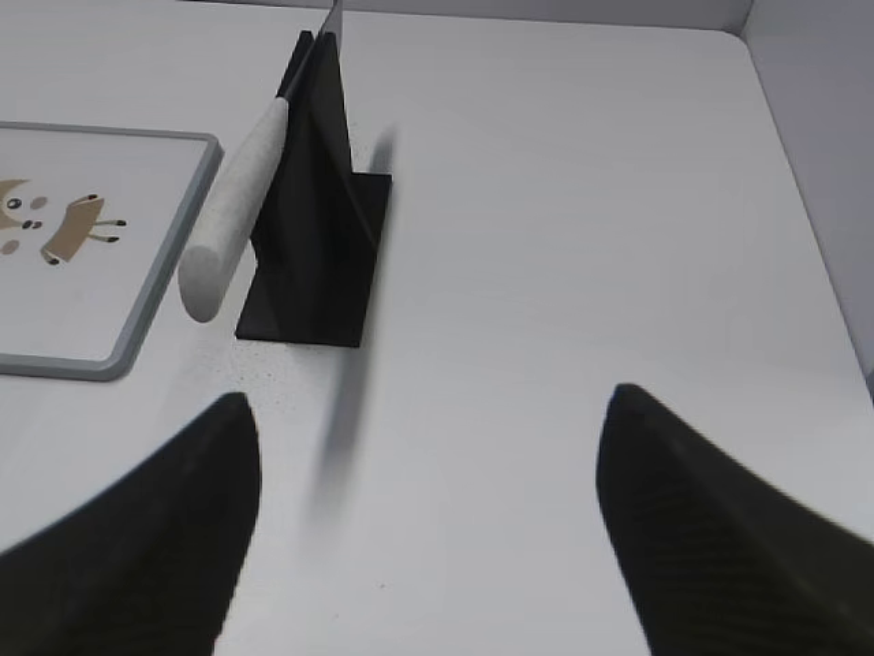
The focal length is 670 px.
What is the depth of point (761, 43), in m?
0.606
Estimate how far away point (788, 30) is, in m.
0.549
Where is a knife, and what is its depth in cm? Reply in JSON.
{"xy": [239, 205], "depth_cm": 28.6}
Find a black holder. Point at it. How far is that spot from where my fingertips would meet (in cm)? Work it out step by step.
Where the fingertips would meet: pixel (433, 443), depth: about 12.1 cm
Black holder: pixel (321, 219), depth: about 40.7 cm
Forward = object depth - fingertip depth = 40.7 - 12.1 = 28.6 cm
Right of the fingertips: about -7.1 cm
Down from the fingertips: about -7.6 cm
Total distance = sqrt(forward^2 + right^2 + down^2) = sqrt(28.6^2 + (-7.1)^2 + (-7.6)^2) = 30.4 cm
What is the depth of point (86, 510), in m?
0.081
